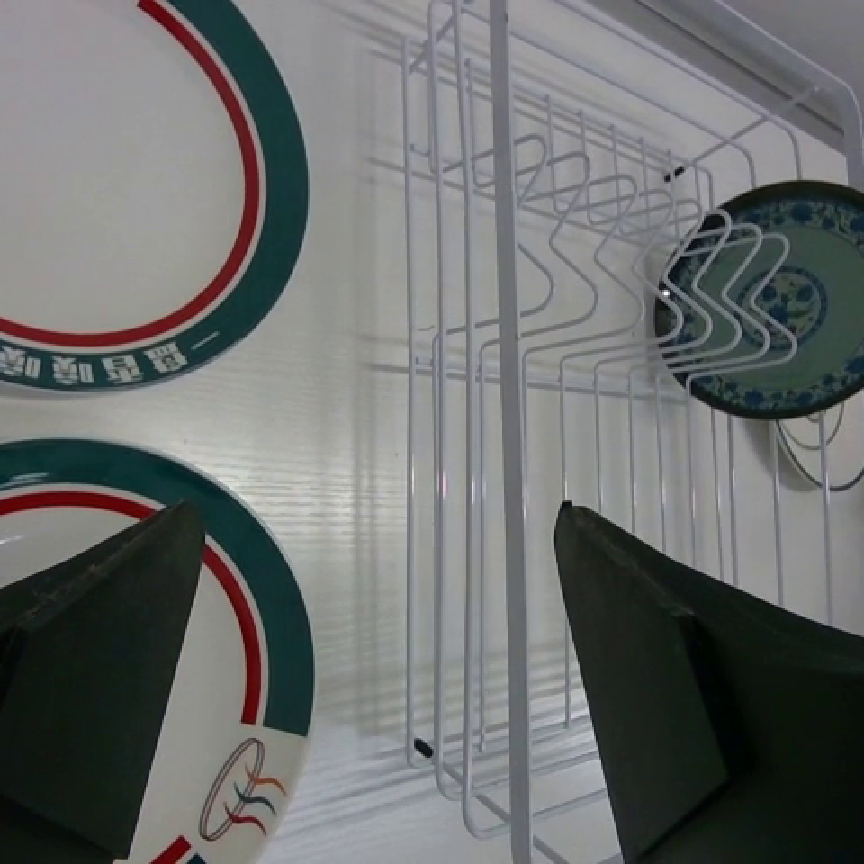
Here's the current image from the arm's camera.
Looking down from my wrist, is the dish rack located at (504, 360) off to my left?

No.

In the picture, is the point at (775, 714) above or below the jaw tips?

The point at (775, 714) appears below the jaw tips in the picture.

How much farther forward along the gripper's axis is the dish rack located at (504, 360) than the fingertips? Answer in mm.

111 mm more.

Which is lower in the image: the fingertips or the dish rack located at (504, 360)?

In the image, the fingertips appear lower than the dish rack located at (504, 360).

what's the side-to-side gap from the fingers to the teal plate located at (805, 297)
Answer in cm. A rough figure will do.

Looks like 25 cm right.

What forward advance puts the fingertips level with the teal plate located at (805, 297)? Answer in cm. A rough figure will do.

Approx. 25 cm.

